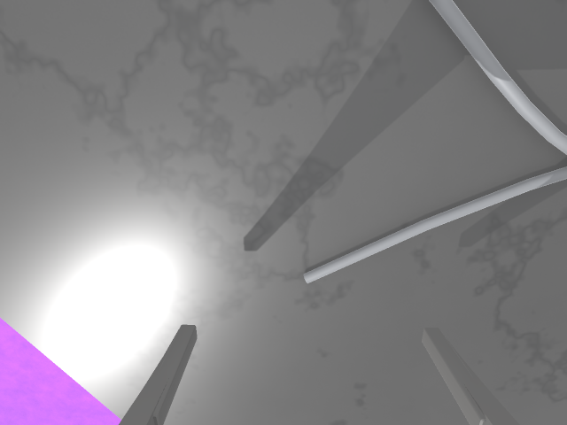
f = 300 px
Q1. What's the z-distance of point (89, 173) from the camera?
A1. 14.6 centimeters.

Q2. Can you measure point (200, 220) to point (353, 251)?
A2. 8.4 centimeters.

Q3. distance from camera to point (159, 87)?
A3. 13.3 centimeters.

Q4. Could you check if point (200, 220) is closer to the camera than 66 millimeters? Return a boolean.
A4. False

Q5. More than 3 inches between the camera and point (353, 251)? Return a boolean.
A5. True

